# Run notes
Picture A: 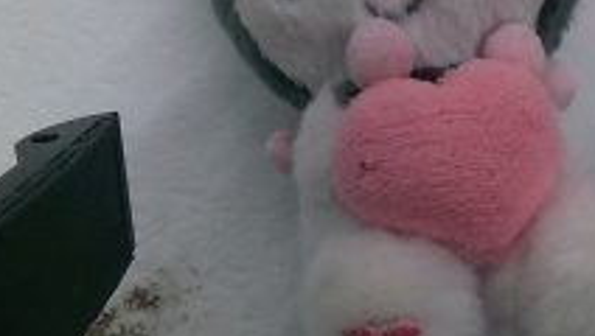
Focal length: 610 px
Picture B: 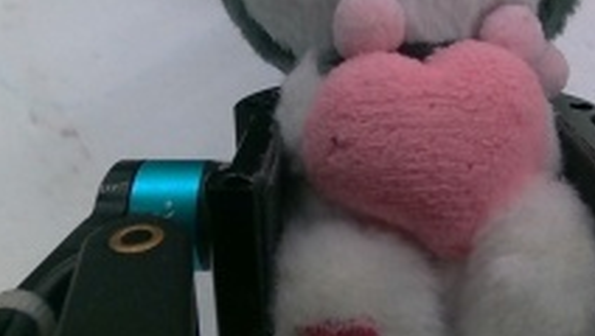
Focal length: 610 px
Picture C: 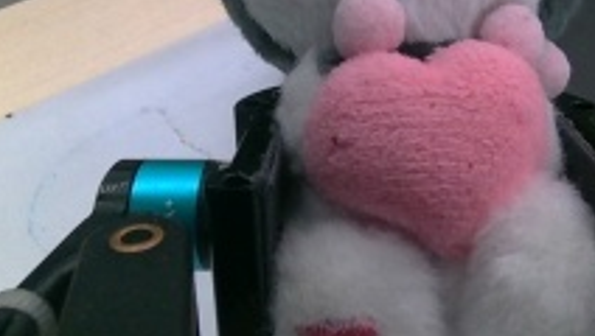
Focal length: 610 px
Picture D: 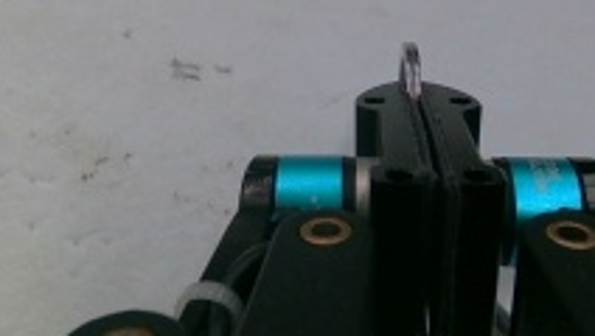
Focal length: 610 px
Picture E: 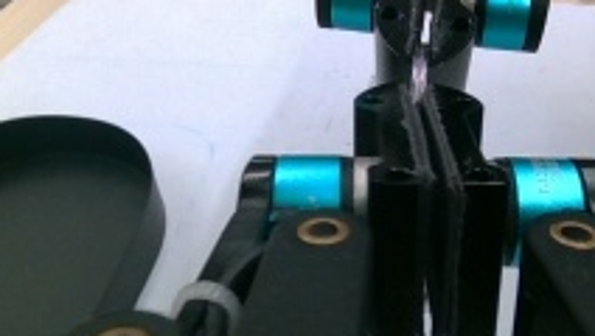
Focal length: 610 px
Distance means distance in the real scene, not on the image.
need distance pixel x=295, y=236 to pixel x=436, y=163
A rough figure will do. 1 in
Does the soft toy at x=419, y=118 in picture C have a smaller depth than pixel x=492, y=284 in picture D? yes
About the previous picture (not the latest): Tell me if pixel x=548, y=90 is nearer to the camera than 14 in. yes
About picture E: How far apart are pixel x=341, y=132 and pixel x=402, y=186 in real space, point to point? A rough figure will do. 12 in
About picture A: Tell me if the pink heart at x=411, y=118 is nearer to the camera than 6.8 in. yes
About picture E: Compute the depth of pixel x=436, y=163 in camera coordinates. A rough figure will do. 3 in
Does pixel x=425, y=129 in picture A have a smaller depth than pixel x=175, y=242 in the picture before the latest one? yes
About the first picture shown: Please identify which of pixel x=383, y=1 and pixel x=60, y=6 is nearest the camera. pixel x=383, y=1
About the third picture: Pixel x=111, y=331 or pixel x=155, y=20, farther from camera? pixel x=155, y=20
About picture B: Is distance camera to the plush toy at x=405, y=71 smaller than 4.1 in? yes
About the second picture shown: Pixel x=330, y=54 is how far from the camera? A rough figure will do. 3 in
